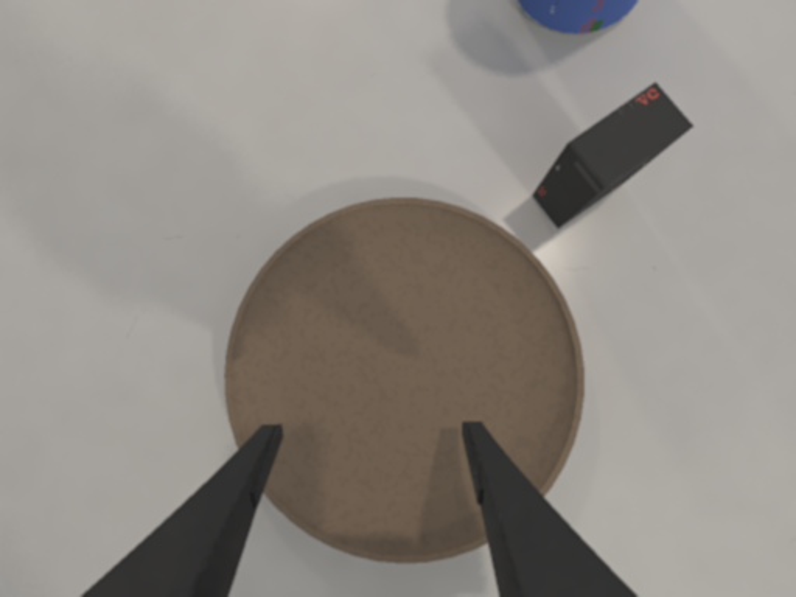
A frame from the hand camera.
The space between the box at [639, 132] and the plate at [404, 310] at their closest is 2.0 centimeters.
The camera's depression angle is 83 degrees.
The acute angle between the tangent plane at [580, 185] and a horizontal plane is 90 degrees.
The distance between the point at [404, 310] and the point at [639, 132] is 11.8 centimeters.
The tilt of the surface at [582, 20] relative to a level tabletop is 90 degrees.
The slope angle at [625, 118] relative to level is 0 degrees.
